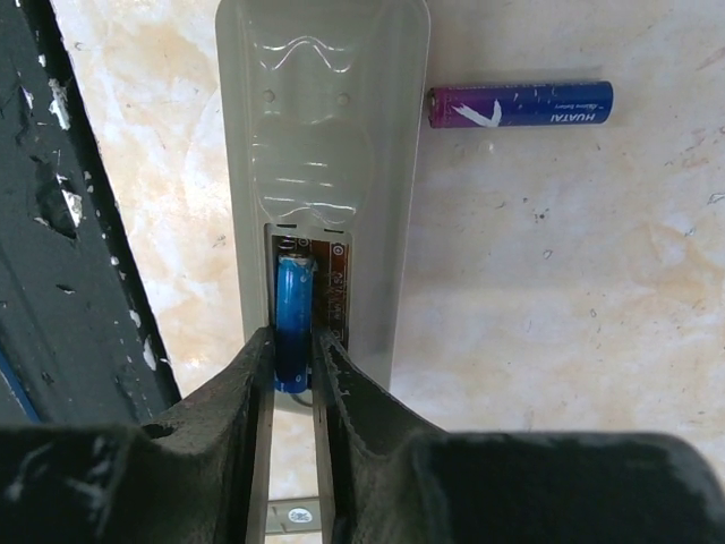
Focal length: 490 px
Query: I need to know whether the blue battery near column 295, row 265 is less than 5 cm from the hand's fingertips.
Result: yes
